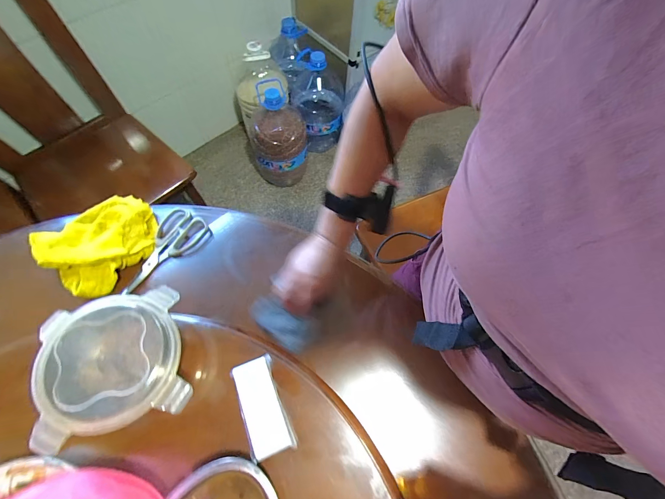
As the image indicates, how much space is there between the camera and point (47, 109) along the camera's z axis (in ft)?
3.105

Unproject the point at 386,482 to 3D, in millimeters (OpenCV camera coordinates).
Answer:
(67, 291, 364)

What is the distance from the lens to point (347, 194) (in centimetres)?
39.4

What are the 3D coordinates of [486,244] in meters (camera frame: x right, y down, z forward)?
(0.099, -0.003, 0.188)

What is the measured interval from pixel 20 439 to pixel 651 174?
0.661 meters

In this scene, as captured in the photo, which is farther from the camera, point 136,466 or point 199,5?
point 199,5

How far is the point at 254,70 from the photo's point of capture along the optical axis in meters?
1.307

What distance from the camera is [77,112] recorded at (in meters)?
0.990

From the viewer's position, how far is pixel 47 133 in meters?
0.994

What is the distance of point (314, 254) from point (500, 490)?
40.7 centimetres

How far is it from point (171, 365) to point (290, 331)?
16.7 cm

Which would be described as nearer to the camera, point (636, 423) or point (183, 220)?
point (636, 423)

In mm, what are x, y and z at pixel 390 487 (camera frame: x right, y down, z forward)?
(72, 298, 365)

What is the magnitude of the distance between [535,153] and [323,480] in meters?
0.411

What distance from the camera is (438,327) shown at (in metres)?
0.322

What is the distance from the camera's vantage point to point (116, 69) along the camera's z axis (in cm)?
129.1

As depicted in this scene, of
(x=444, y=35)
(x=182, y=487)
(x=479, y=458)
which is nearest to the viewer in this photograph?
(x=444, y=35)

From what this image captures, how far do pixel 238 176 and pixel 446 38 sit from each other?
4.764 ft

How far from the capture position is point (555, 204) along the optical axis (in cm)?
15.7

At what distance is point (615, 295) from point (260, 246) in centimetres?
46.9

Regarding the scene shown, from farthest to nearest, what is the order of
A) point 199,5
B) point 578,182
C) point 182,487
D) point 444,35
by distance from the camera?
point 199,5 > point 182,487 > point 444,35 > point 578,182

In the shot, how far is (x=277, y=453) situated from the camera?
0.360 meters

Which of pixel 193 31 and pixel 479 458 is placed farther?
pixel 193 31
